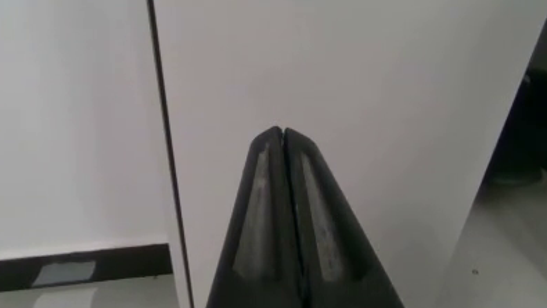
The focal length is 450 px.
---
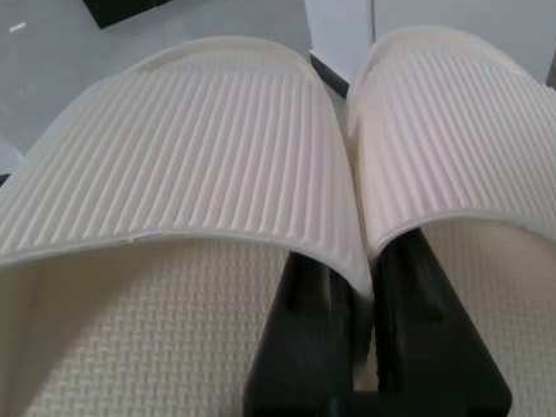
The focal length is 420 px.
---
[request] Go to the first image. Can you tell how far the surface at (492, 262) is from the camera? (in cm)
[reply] 62 cm.
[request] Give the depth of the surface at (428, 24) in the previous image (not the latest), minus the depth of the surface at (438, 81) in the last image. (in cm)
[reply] 16 cm.
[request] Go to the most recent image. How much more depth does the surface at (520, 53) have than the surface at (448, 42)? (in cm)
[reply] 13 cm.
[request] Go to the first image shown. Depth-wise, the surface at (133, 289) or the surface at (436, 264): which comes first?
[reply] The surface at (436, 264).
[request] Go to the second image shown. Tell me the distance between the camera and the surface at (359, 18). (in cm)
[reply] 93 cm.
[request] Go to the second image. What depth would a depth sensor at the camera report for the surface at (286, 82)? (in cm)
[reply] 12 cm.
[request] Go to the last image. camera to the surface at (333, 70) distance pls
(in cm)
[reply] 120 cm.
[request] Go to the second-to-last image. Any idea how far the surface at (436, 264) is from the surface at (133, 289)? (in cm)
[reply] 45 cm.
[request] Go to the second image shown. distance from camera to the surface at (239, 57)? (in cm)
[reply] 15 cm.
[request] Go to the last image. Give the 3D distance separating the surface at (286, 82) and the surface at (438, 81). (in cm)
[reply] 4 cm.
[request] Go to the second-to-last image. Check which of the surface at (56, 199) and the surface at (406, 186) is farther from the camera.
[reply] The surface at (56, 199).
